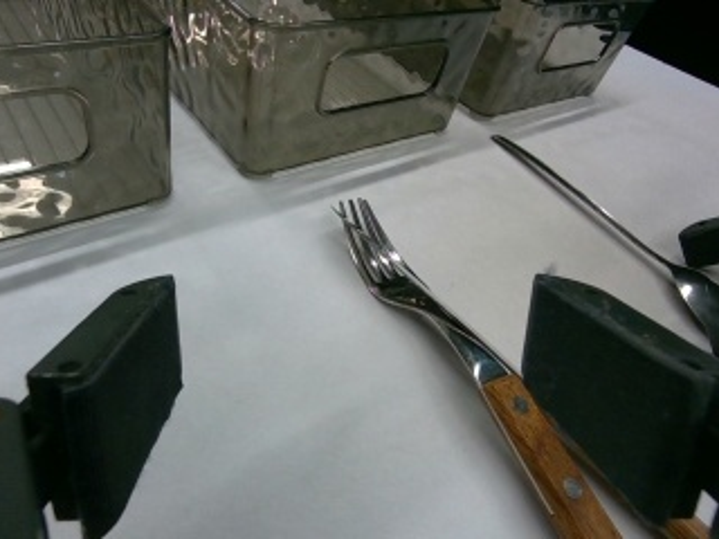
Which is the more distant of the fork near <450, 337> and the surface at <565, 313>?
fork near <450, 337>

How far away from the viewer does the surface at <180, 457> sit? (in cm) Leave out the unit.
14.3

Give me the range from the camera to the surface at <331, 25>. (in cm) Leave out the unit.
20.4

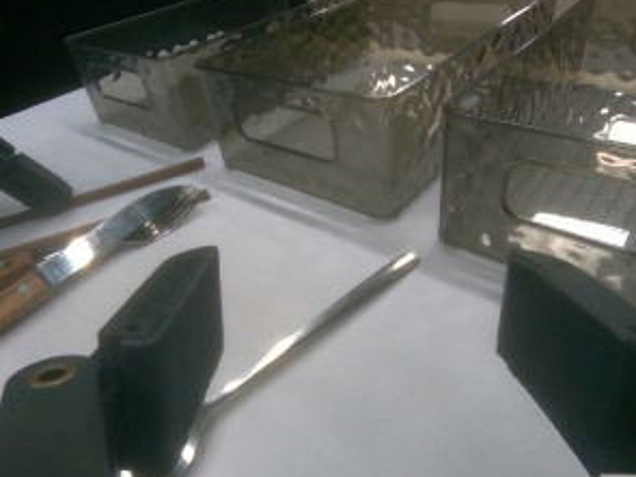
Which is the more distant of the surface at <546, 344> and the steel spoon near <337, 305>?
steel spoon near <337, 305>

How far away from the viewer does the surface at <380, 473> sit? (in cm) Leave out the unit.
16.3

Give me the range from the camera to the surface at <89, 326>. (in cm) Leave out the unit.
23.6

